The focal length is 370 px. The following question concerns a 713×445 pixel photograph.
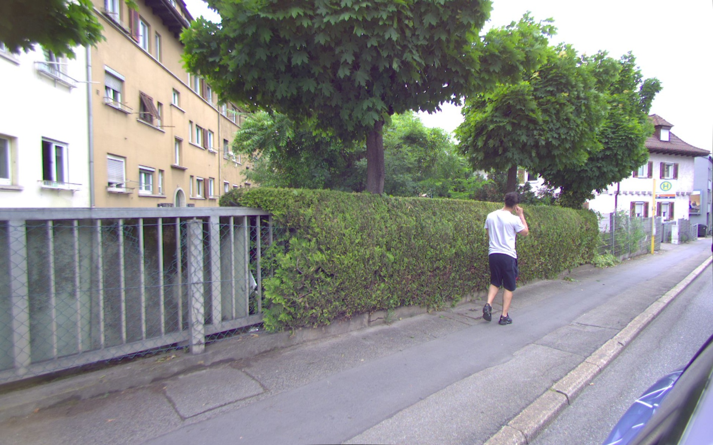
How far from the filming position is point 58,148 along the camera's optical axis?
35.1 ft

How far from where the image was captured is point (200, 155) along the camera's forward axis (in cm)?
2196

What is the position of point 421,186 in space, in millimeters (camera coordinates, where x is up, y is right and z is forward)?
(1014, 2330, 12266)

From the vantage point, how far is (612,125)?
949 cm

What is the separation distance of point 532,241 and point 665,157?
94.1 feet

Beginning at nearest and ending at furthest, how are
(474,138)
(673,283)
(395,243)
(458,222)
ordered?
(395,243) < (458,222) < (474,138) < (673,283)

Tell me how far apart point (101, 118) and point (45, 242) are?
1229 centimetres

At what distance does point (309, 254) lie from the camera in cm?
373

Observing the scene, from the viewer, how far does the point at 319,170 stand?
493 inches

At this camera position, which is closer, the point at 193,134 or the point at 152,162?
the point at 152,162

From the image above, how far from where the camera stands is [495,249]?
4.96 metres

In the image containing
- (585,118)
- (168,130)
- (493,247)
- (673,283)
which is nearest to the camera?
(493,247)

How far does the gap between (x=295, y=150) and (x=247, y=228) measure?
380 inches

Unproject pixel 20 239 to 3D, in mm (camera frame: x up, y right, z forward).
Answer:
(-131, -2173, 2421)

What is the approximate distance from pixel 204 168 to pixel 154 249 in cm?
2120

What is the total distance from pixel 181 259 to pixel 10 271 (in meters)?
1.09

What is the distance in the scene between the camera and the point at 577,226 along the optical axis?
9.06 m

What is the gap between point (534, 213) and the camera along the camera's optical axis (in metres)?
7.37

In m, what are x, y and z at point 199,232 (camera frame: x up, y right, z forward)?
(-0.12, -1.27, 3.07)

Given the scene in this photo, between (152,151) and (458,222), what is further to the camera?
(152,151)

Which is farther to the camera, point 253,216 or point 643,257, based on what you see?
point 643,257

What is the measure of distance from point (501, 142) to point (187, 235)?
6321 mm

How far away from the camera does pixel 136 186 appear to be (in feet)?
46.7
